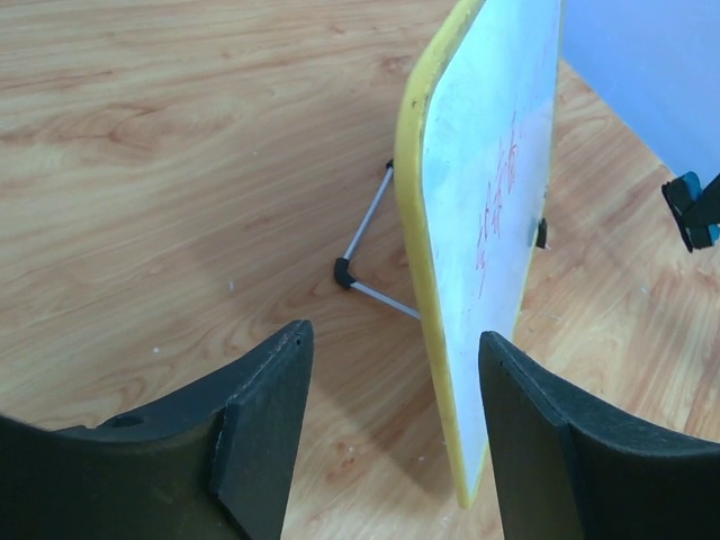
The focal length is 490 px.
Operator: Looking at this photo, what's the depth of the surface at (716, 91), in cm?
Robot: 71.1 cm
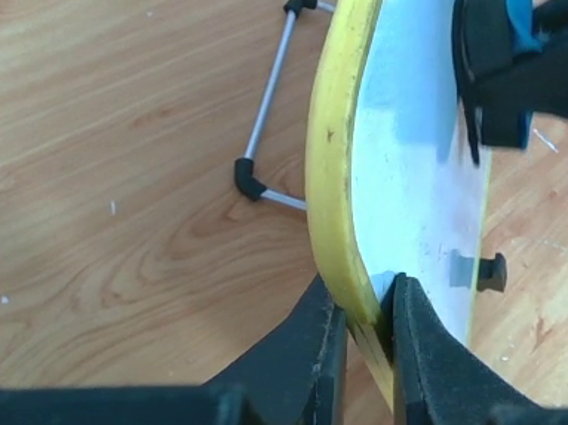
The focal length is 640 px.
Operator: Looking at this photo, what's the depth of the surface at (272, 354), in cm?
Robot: 9.3 cm
